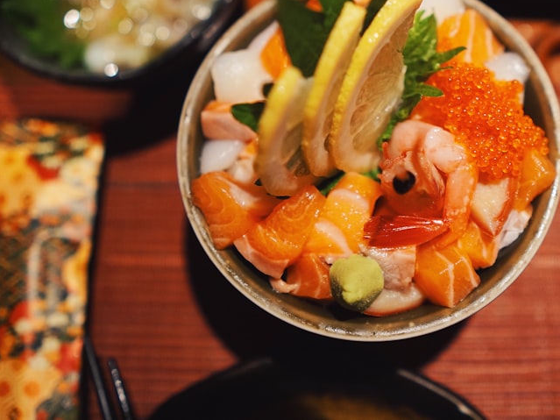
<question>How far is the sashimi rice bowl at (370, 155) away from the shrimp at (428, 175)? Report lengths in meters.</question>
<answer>about 0.029 m</answer>
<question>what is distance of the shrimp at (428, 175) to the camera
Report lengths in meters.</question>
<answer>about 0.265 m</answer>
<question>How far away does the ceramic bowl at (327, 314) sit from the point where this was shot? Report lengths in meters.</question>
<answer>about 0.273 m</answer>
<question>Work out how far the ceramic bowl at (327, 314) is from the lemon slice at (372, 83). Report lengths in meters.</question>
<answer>about 0.090 m</answer>
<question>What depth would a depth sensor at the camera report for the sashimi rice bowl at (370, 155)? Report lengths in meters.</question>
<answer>about 0.283 m</answer>
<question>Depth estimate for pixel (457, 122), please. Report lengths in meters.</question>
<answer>about 0.271 m</answer>
